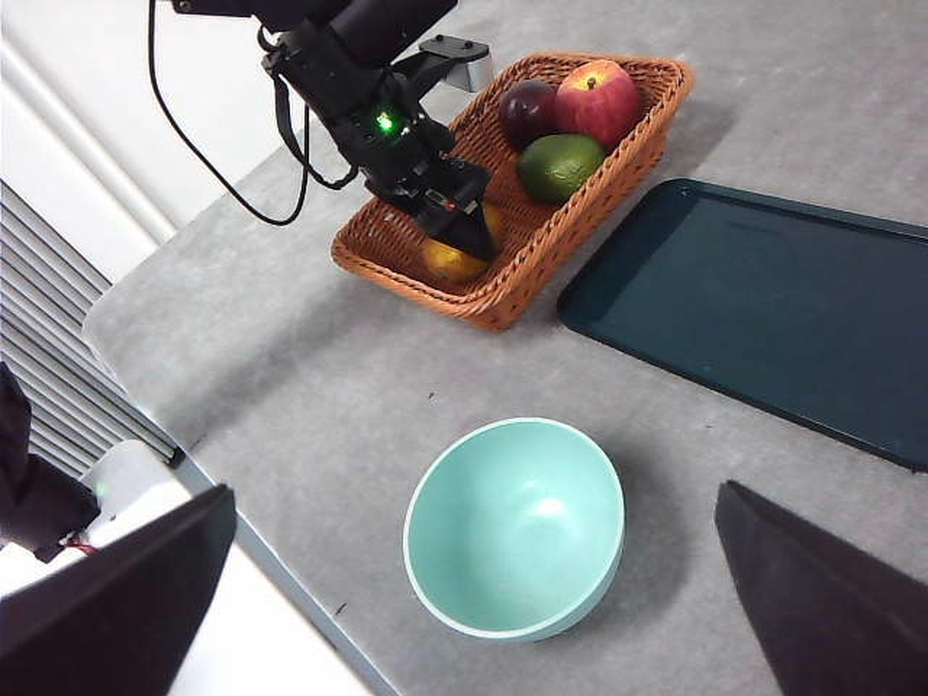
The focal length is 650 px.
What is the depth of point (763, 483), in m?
0.36
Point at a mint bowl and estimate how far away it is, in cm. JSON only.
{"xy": [514, 529], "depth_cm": 38.8}
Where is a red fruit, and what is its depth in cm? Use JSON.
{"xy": [599, 102], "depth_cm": 51.7}
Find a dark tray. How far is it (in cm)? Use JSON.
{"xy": [769, 312], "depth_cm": 42.1}
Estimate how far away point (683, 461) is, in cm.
38.3
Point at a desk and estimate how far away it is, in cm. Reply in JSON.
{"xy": [289, 363], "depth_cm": 56.8}
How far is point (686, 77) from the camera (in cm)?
50.8
